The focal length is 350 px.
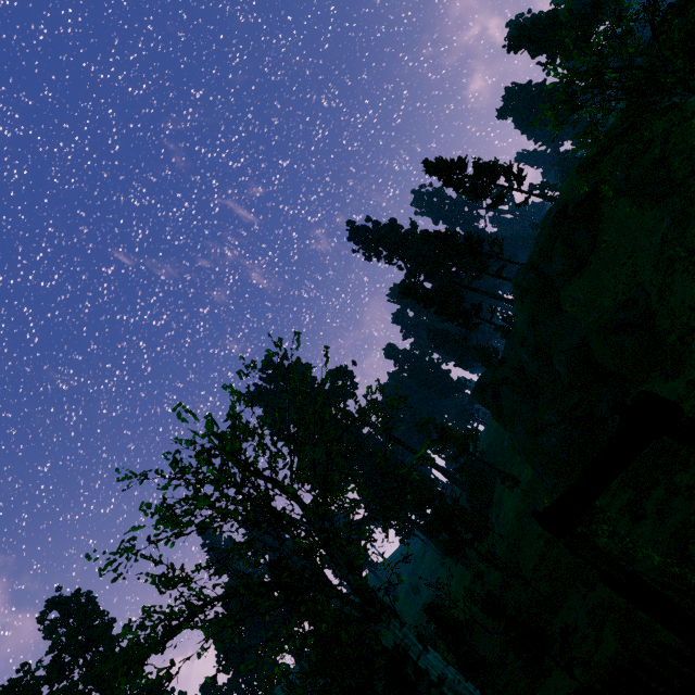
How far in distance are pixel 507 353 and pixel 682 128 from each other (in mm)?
24687

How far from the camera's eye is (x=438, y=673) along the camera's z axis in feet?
32.3

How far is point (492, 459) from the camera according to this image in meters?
67.9

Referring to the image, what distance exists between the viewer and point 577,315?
31.9 metres

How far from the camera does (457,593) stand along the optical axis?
59.0m

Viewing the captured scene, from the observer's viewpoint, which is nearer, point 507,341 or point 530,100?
point 507,341

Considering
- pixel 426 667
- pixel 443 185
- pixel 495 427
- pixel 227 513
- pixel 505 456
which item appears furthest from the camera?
pixel 495 427

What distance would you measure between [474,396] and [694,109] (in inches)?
1250

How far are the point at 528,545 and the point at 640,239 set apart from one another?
2733cm

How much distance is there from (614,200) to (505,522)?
129 feet

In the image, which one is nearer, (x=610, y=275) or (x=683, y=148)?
(x=683, y=148)

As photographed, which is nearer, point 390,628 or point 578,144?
point 390,628

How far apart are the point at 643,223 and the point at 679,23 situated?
1442 cm

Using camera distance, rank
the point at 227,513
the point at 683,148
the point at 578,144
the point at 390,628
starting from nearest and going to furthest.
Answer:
1. the point at 227,513
2. the point at 390,628
3. the point at 578,144
4. the point at 683,148

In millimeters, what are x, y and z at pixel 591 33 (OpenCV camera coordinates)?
(33215, -42831, 47344)

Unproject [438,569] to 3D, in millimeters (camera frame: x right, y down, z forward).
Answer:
(20614, 50486, 79000)

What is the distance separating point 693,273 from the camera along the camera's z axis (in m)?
18.3

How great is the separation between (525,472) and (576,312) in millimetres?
25626

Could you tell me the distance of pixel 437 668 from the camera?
991 cm

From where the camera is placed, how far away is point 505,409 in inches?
1511

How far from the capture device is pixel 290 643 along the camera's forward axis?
40.1 feet

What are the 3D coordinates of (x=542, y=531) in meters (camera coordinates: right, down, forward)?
(16.78, 15.84, 29.91)

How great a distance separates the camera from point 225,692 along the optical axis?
73188 millimetres
